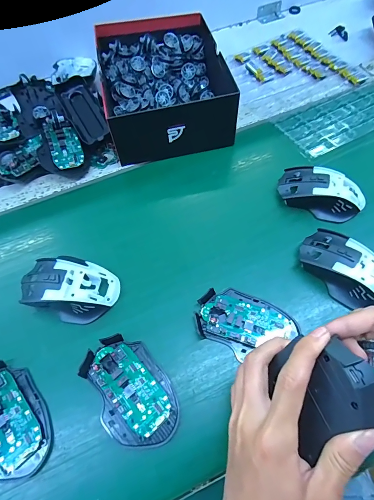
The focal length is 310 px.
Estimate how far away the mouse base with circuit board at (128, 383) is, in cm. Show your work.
Edge pixels: (105, 338), (158, 446)
Physical size ≈ 12.5 cm
Size in the image = sqrt((158 - 105)^2 + (446 - 338)^2) = 120 px
Distance from the camera = focal length * physical size / size in the image = 310 * 12.5 / 120 = 32.3 cm
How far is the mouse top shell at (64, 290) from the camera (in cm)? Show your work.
Edge pixels: (21, 290), (121, 290)
Physical size ≈ 12.0 cm
Size in the image = 121 - 21 = 100 px
Distance from the camera = focal length * physical size / size in the image = 310 * 12.0 / 100 = 37.2 cm
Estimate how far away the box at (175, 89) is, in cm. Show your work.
Edge pixels: (159, 17), (179, 156)
Physical size ≈ 23.6 cm
Size in the image = sqrt((179 - 159)^2 + (156 - 17)^2) = 140 px
Distance from the camera = focal length * physical size / size in the image = 310 * 23.6 / 140 = 52.3 cm
